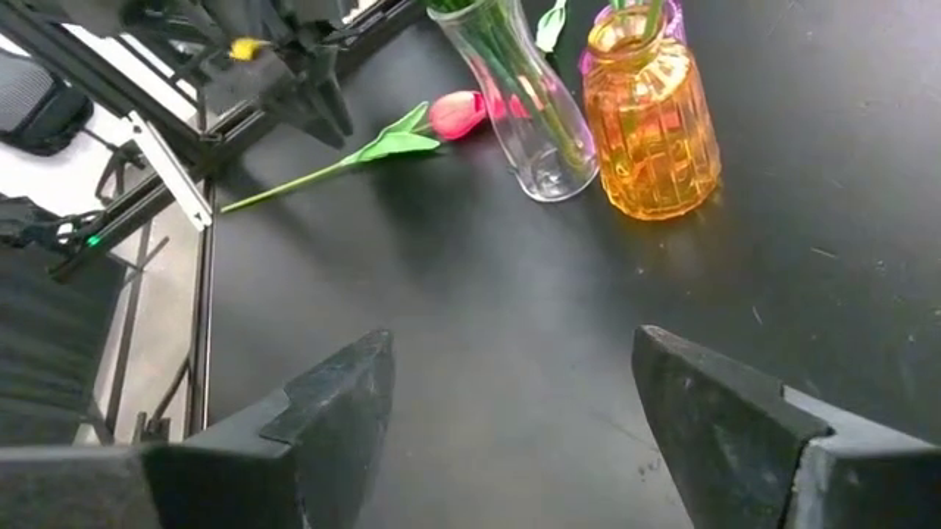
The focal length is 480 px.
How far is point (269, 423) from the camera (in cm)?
6.2
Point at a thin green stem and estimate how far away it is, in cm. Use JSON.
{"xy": [341, 163], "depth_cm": 47.2}
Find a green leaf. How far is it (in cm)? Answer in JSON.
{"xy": [550, 24], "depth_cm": 42.6}
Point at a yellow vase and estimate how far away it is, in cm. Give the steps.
Position in the image: (644, 100)
Edges: (591, 127), (705, 99)
Apparent size = sqrt((705 - 591)**2 + (127 - 99)**2) = 117 px
Physical size ~ 5.7 cm
Distance from the camera = focal length * physical size / apparent size = 480 * 5.7 / 117 = 23.4 cm
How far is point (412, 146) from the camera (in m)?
0.425
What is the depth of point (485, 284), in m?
0.319
